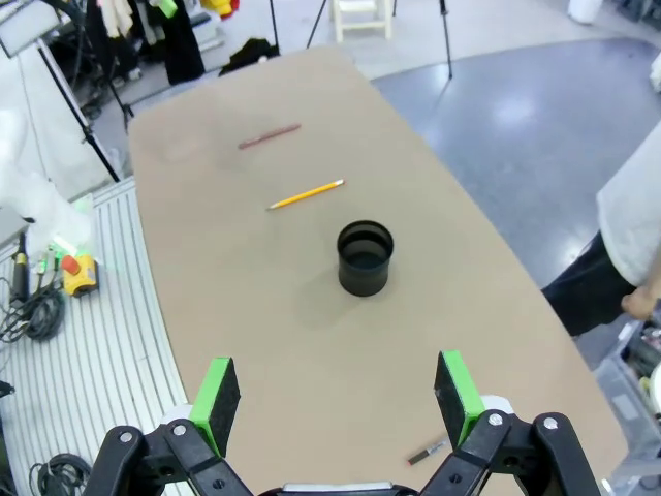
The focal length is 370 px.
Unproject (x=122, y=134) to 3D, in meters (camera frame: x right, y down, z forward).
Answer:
(-1.415, -0.836, 2.186)

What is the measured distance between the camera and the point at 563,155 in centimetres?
195.8

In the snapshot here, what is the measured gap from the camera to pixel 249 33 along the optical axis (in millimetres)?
2642

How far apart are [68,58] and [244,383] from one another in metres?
3.373

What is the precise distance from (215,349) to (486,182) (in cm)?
175.2

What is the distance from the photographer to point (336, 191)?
0.701m

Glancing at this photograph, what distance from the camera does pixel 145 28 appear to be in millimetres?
1405

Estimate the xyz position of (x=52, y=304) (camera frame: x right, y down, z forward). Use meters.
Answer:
(-0.692, 0.115, 0.748)

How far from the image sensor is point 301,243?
0.653 metres

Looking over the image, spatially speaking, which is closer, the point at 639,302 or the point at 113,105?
the point at 639,302

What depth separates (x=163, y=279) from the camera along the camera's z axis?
63.4 cm

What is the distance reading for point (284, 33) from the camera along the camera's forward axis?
2.597 metres

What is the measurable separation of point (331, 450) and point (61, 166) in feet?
6.541

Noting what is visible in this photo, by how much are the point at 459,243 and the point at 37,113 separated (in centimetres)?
192.3

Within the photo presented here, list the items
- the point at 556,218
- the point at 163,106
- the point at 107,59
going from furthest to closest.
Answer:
the point at 107,59 → the point at 556,218 → the point at 163,106

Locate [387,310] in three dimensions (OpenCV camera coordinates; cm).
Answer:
(9.1, 8.3, 58.7)

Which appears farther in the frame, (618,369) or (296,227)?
(618,369)

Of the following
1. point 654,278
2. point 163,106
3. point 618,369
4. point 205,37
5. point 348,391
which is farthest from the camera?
point 205,37

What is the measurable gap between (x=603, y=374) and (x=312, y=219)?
1.434 meters

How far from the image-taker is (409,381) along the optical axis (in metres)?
0.532

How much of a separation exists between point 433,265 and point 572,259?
4.774 feet

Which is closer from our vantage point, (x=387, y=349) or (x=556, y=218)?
(x=387, y=349)

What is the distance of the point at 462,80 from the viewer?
2.284 meters
